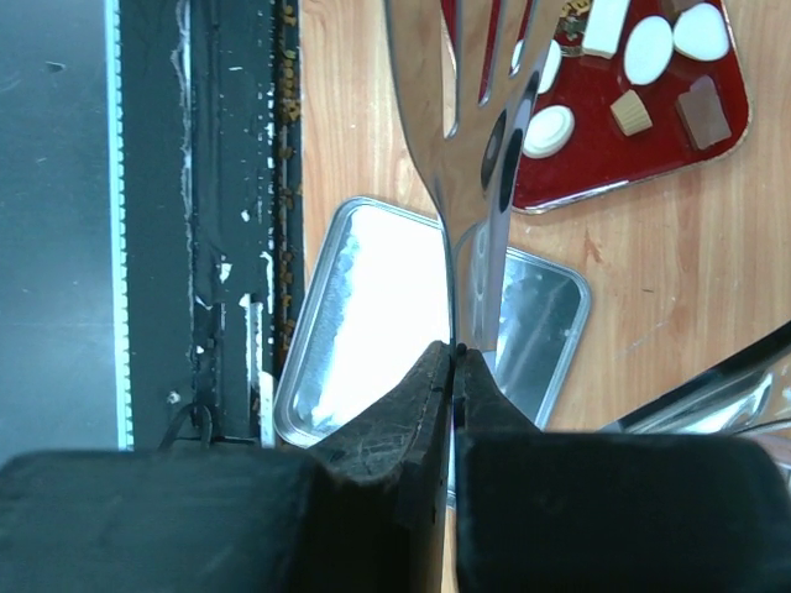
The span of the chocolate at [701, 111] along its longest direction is 0.04 metres.
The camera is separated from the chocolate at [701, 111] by 0.32 metres.
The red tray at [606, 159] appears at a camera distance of 0.35 metres.
